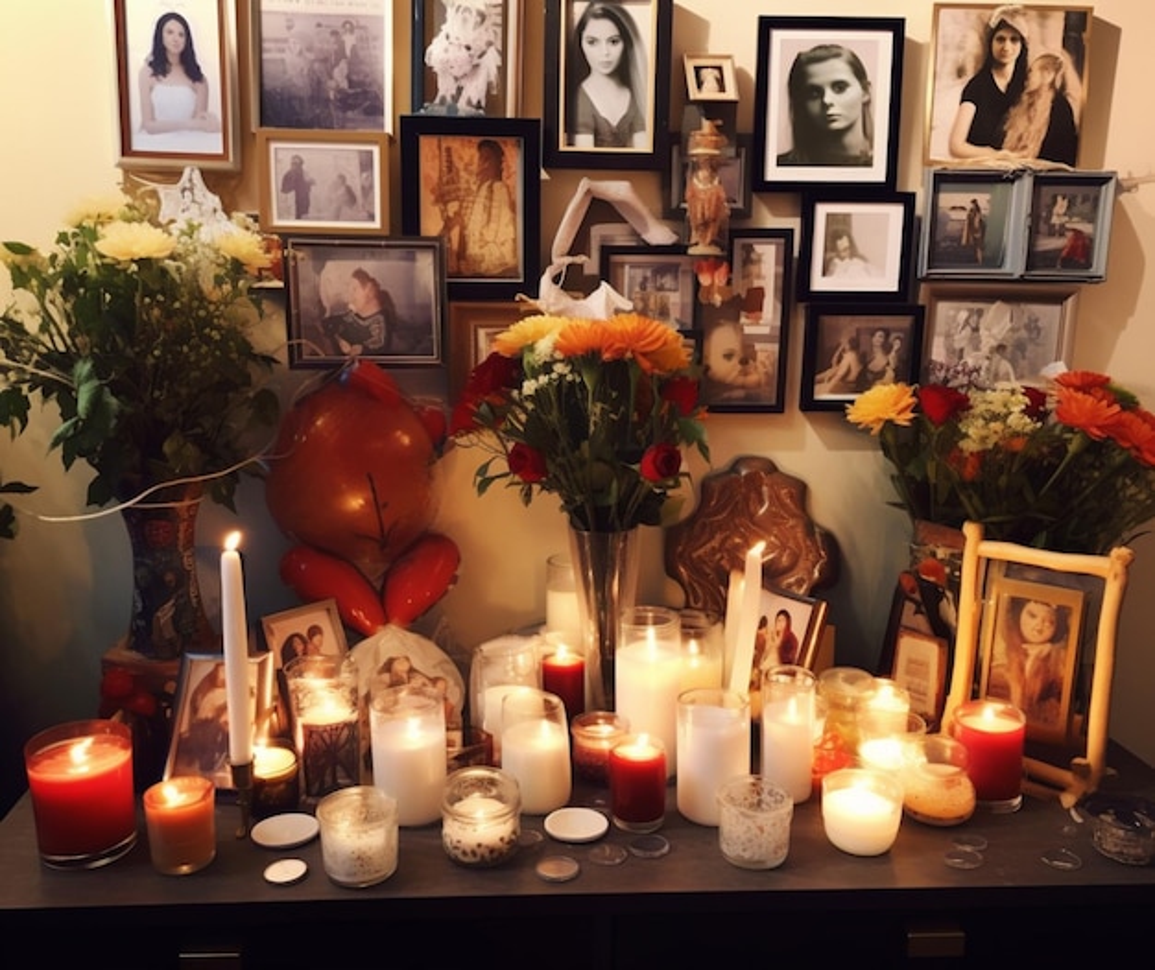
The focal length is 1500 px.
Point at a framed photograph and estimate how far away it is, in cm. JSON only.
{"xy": [475, 198], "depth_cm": 162.6}
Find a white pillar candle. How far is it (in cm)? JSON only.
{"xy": [237, 653], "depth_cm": 134.6}
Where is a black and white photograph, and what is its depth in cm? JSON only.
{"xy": [827, 102], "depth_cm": 163.7}
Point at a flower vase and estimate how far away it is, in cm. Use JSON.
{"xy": [604, 600], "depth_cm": 153.9}
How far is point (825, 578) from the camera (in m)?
1.701
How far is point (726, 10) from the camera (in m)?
1.626
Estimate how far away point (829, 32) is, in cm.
162.3
